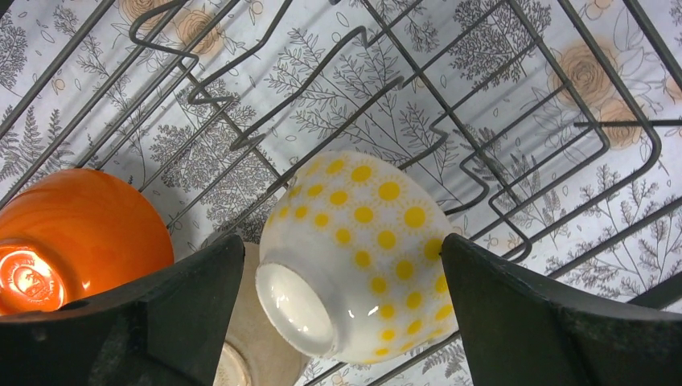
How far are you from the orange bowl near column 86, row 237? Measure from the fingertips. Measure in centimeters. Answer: ~16.4 cm
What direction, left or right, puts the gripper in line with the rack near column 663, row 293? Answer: right
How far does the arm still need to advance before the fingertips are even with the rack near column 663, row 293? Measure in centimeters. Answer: ~2.2 cm
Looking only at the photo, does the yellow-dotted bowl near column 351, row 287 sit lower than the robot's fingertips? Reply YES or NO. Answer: YES
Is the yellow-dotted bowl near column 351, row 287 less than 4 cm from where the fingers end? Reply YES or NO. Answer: YES
